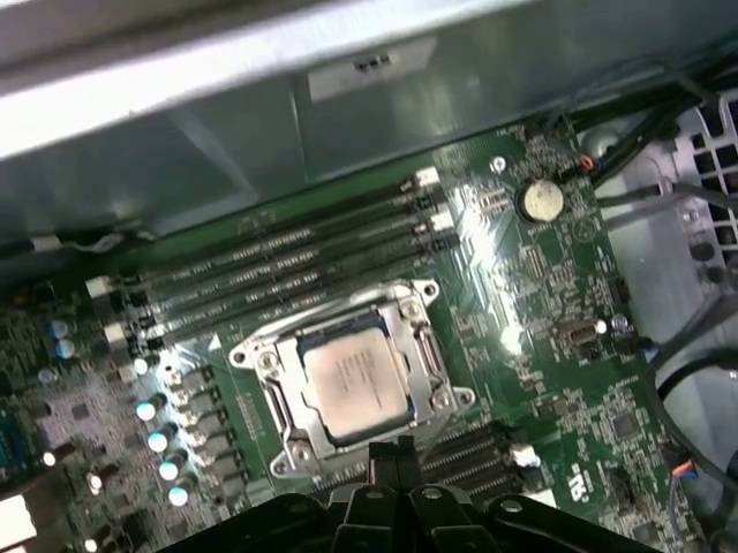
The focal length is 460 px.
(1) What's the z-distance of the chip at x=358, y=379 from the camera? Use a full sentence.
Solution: The camera depth at the chip at x=358, y=379 is 20.9 cm.
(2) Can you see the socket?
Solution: Yep.
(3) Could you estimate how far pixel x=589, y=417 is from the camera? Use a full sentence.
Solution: Along the camera's viewing axis, pixel x=589, y=417 is 23.0 cm out.
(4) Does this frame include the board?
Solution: Yep.
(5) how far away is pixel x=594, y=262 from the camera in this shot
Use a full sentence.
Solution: The picture puts pixel x=594, y=262 at a depth of 22.9 cm.
